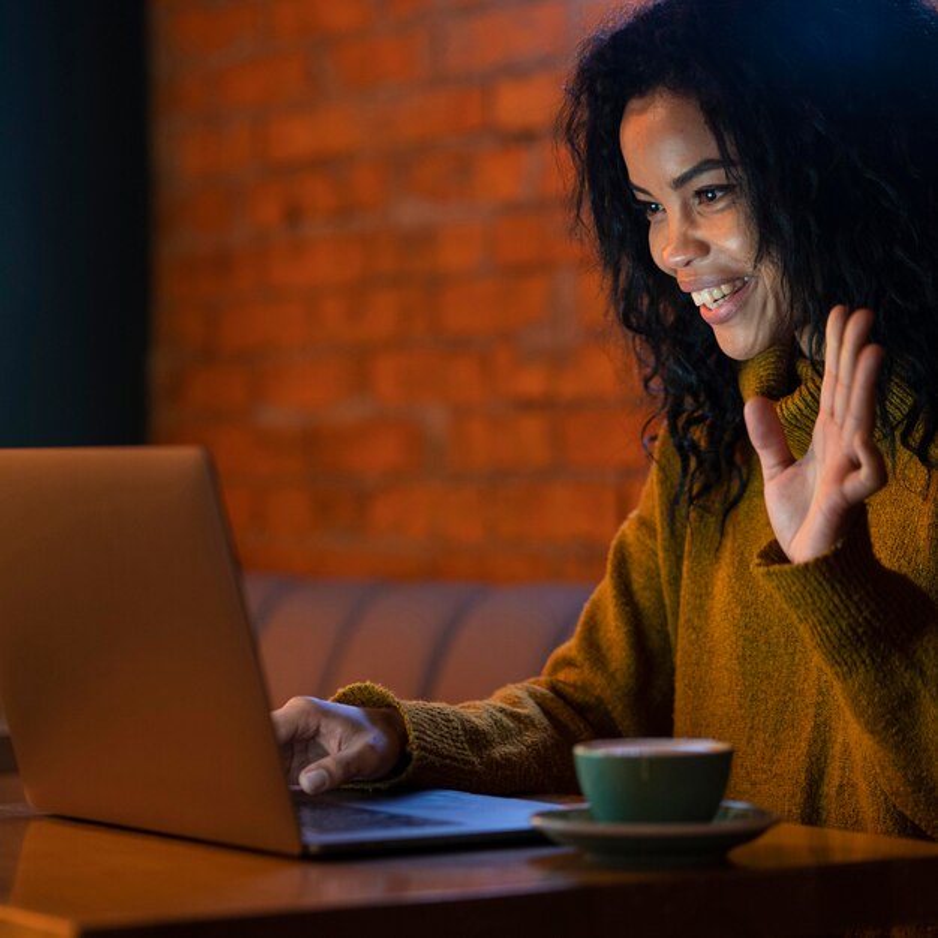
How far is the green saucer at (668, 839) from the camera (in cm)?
191.9
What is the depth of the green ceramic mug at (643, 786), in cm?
193.2
